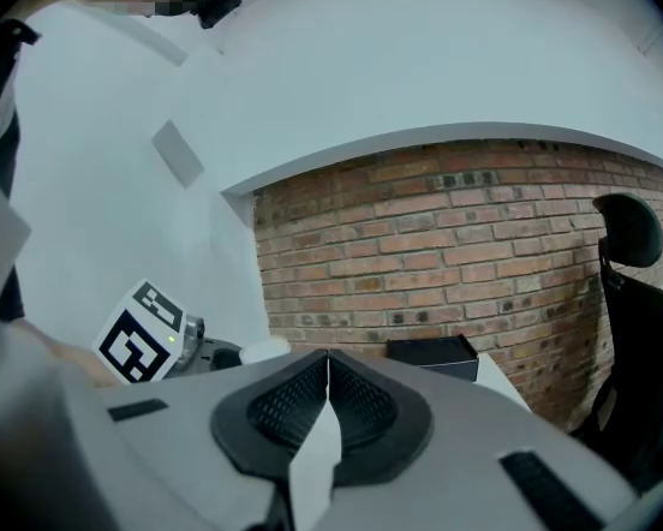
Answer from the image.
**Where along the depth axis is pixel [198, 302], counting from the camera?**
I'd say 52.9 centimetres.

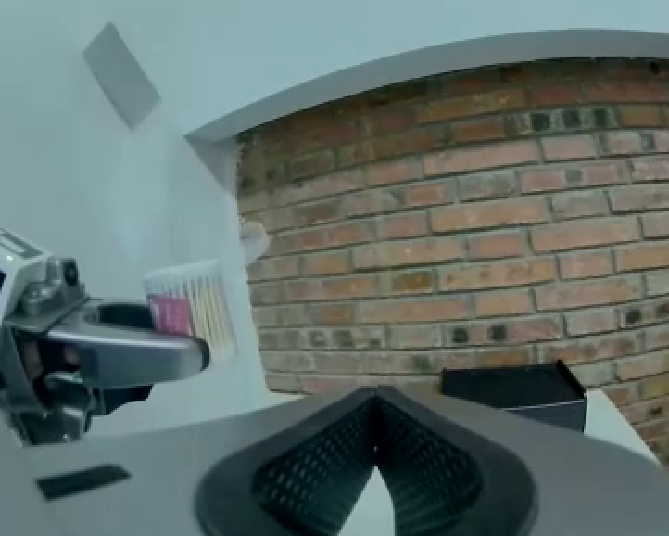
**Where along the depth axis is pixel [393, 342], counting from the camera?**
I'd say 57.8 centimetres.

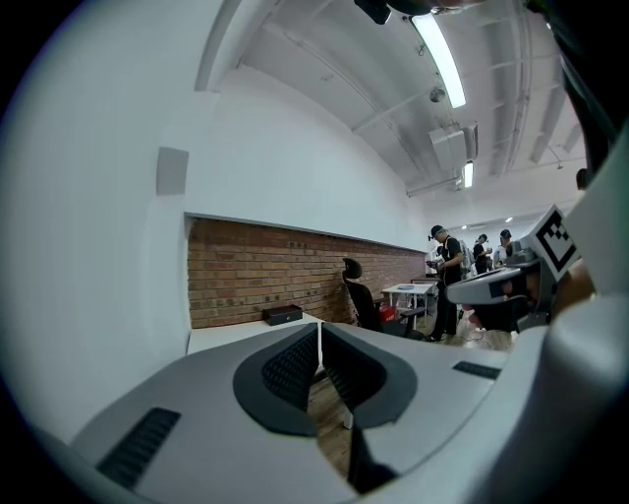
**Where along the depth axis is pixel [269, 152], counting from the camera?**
I'd say 96.0 centimetres.

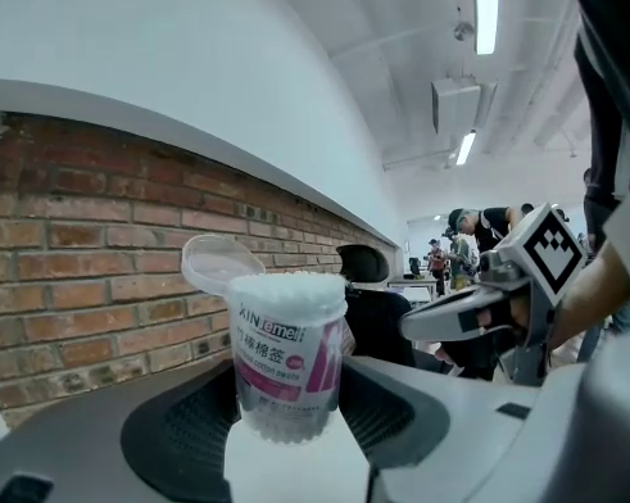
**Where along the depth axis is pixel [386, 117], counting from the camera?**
I'd say 254.2 centimetres.

